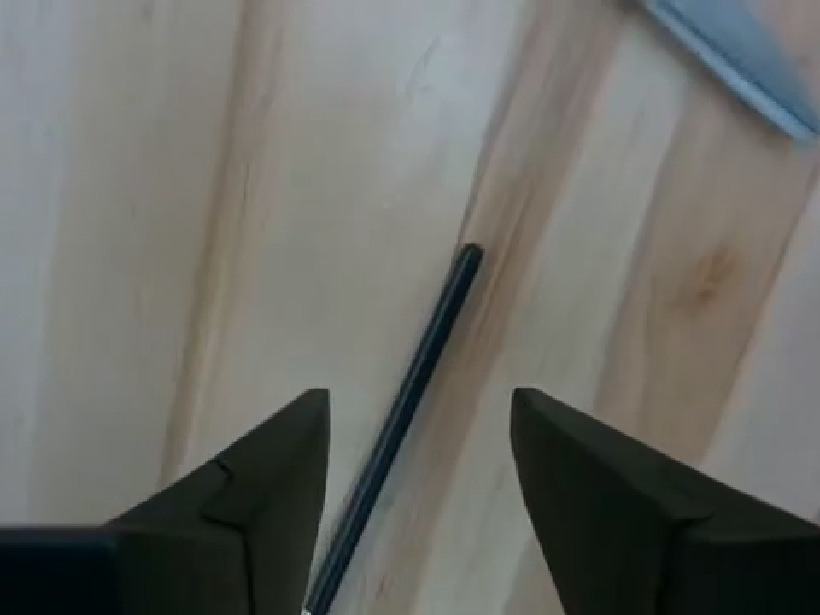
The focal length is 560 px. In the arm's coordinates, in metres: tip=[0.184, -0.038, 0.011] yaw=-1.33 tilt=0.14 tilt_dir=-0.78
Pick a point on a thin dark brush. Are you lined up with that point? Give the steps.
Thin dark brush: pixel (412, 402)
Spot straight below the gripper: (406, 371)
Gap right in the image ≈ 0.002 m
Gap up in the image ≈ -0.009 m
Image right, in the arm's axes = (cos(yaw), sin(yaw)) = (cos(-1.33), sin(-1.33)) = (0.238, -0.971)
Image up, in the arm's axes = (-sin(yaw), cos(yaw)) = (0.971, 0.238)
Move = gap right · image right + gap up · image up = 0.002 · (0.238, -0.971) + (-0.009) · (0.971, 0.238) = (-0.008, -0.004) m
New position = tip + move = (0.184, -0.038) + (-0.008, -0.004) = (0.176, -0.042) m
Length of the move = √((-0.008)² + (-0.004)²) = 0.009 m
Lined up (within 0.02 m)? 0.009 < 0.02, so yes
